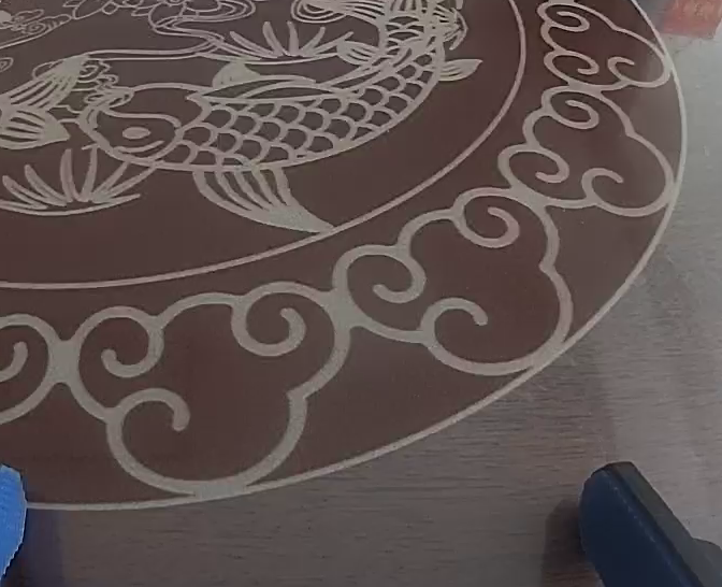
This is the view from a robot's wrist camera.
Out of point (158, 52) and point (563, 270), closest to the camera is point (563, 270).
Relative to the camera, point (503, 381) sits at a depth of 5 in.
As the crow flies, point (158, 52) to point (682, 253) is 6 in.
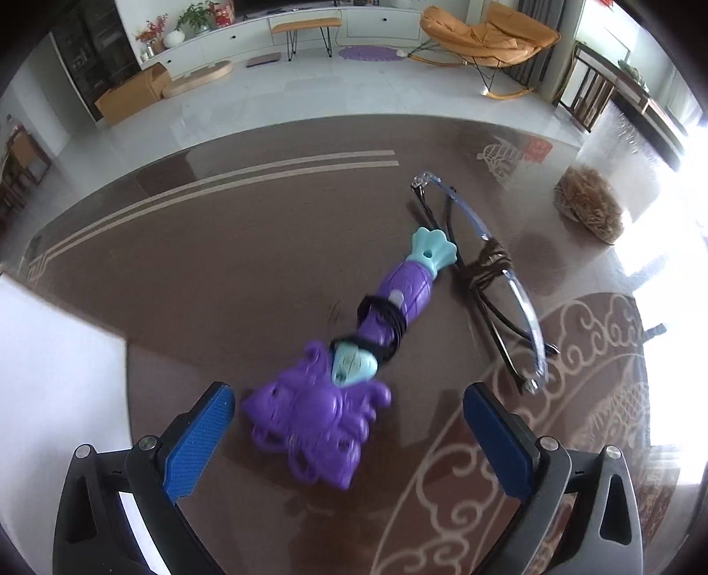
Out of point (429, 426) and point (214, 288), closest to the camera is point (429, 426).
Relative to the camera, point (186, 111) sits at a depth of 49 in.
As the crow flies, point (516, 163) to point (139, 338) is 12 in.
